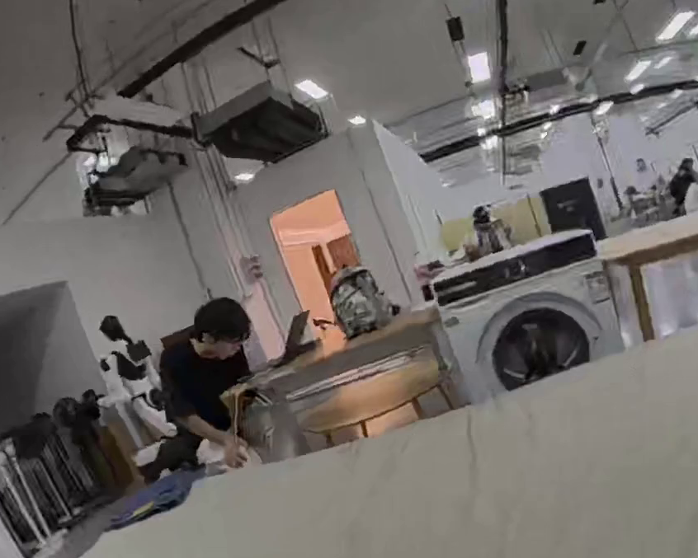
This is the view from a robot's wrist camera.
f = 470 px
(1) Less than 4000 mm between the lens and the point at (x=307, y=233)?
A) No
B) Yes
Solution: A)
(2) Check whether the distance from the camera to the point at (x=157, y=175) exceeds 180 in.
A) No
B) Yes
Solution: B)
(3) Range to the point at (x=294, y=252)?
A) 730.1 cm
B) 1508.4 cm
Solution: A)
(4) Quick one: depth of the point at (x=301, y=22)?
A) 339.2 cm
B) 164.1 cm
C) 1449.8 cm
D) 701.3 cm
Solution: D)
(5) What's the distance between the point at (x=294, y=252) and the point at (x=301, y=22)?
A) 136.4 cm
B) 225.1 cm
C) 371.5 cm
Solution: C)
